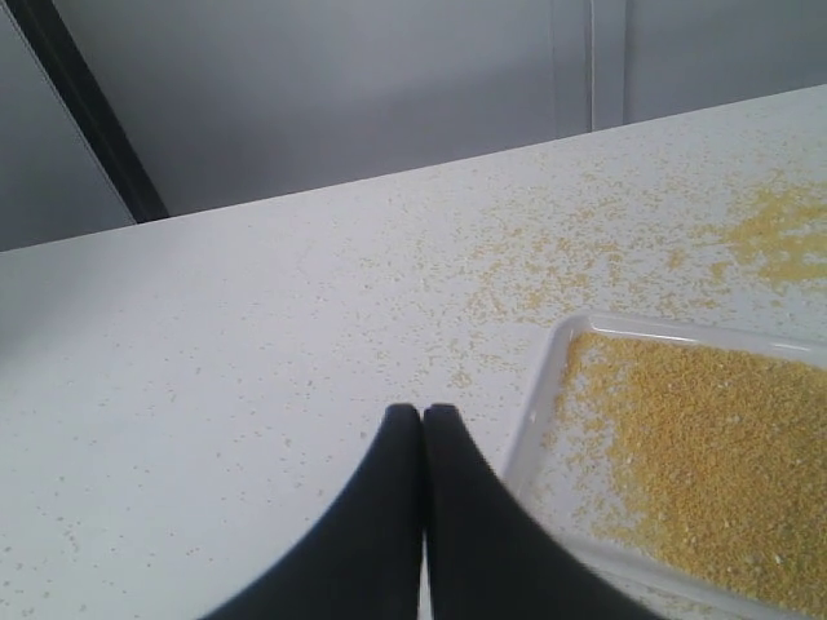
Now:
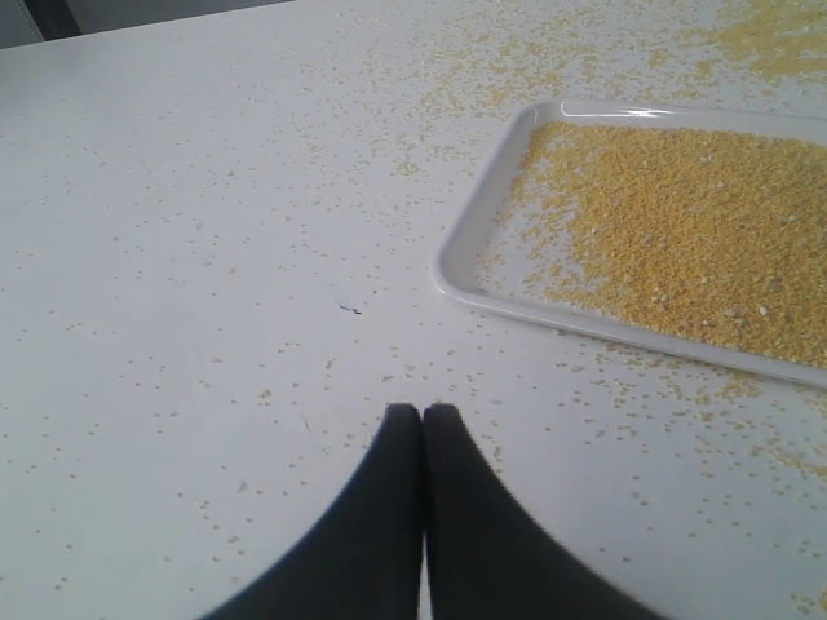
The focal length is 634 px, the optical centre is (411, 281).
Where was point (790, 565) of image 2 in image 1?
out of view
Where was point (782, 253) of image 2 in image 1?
[792, 499]
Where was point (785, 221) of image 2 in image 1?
[793, 464]
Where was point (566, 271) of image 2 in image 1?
[609, 505]
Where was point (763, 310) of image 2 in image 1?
[777, 559]
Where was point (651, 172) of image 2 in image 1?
[676, 397]
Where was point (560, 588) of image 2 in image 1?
on the gripper
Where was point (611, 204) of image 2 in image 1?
[643, 432]
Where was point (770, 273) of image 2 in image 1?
[783, 519]
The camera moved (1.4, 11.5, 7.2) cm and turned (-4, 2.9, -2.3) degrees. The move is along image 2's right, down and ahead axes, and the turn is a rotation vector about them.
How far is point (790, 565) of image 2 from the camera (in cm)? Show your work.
Match in image 1: out of view, so can't triangulate
Depth by eye ~ 21.3 cm
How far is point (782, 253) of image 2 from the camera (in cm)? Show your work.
Match in image 1: (792, 499)
Lens distortion: small
With the camera's turn undone = (792, 499) rotated by (4, -2.9, 2.3) degrees = (734, 459)
Parallax in y = 459 - 253 = 206 px
Pixels from centre = 459 - 281 = 178 px
Depth = (focal length * move down - pixels from centre * move ahead) / parallax = (634 * 11.5 - 178 * 7.2) / 206 = (7291 - 1281.6) / 206 = 6009.4 / 206 = 29.2 cm
